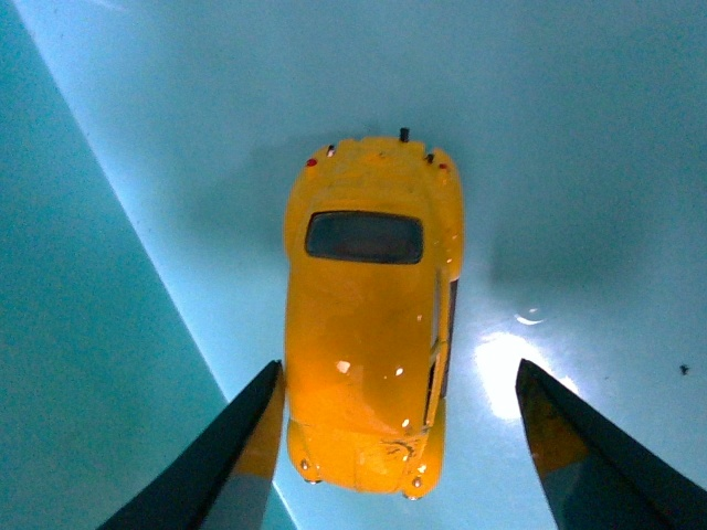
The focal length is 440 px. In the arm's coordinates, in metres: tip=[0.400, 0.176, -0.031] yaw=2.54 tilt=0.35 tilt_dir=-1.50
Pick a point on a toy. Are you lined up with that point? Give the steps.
Toy: pixel (370, 332)
Going straight down, the gripper lands at: (391, 364)
Error right in the image ≈ -0.004 m
Error up in the image ≈ 0.012 m
Image right, in the arm's axes = (cos(yaw), sin(yaw)) = (cos(2.54), sin(2.54)) = (-0.824, 0.566)
Image up, in the arm's axes = (-sin(yaw), cos(yaw)) = (-0.566, -0.824)
Move = error right × image right + error up × image up = -0.004 × (-0.824, 0.566) + 0.012 × (-0.566, -0.824) = (-0.003, -0.012) m
New position = tip + move = (0.400, 0.176) + (-0.003, -0.012) = (0.397, 0.164) m
Length of the move = √((-0.003)² + (-0.012)²) = 0.012 m
Lined up (within 0.02 m)? 0.012 < 0.02, so yes
